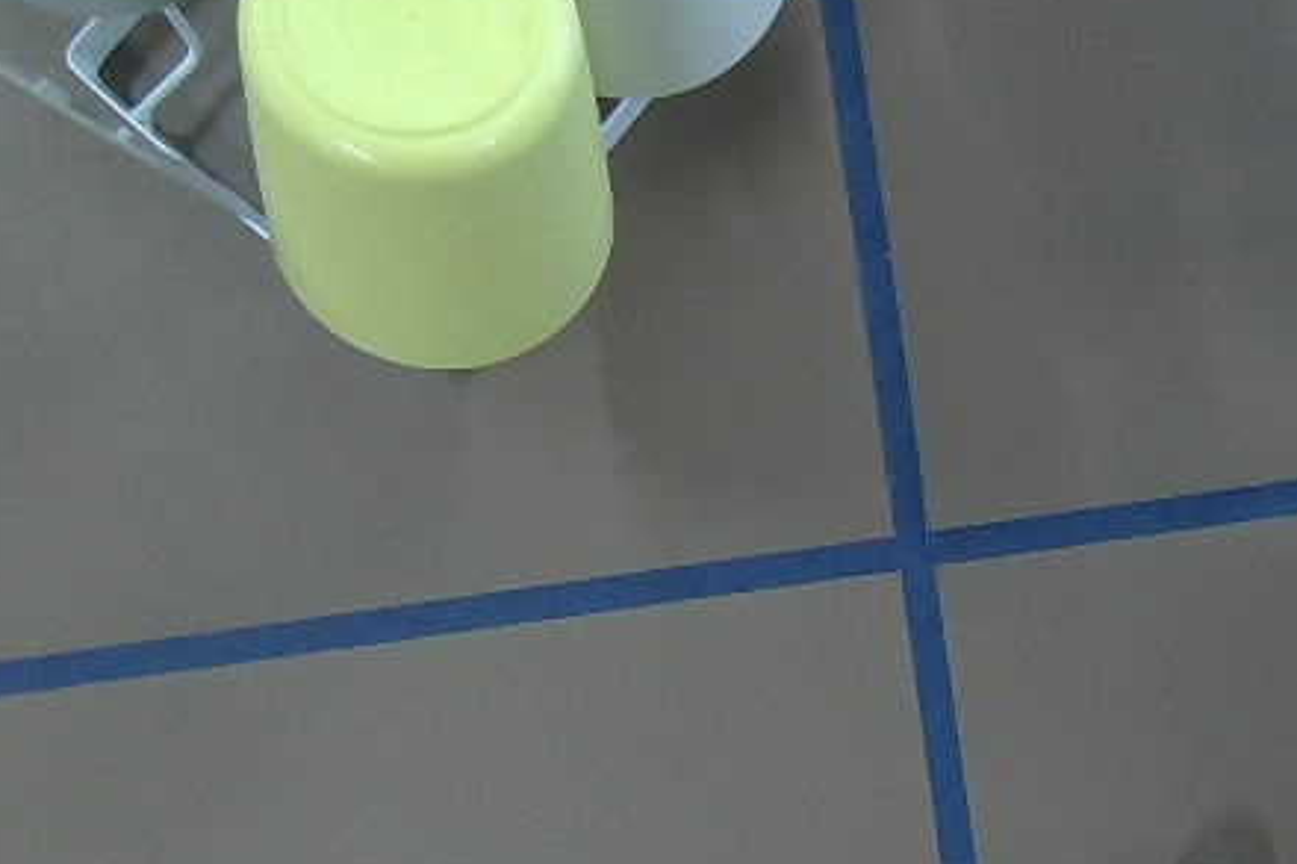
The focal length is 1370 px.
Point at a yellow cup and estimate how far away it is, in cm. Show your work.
Location: (417, 66)
Edges: (254, 152), (591, 93)
Apparent size = √((591 − 254)² + (152 − 93)²) = 342 px
True size ≈ 6.1 cm
Distance = focal length × true size / apparent size = 1370 × 6.1 / 342 = 24.4 cm
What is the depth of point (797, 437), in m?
0.386
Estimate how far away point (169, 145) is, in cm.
38.6
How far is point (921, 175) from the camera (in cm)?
38.7
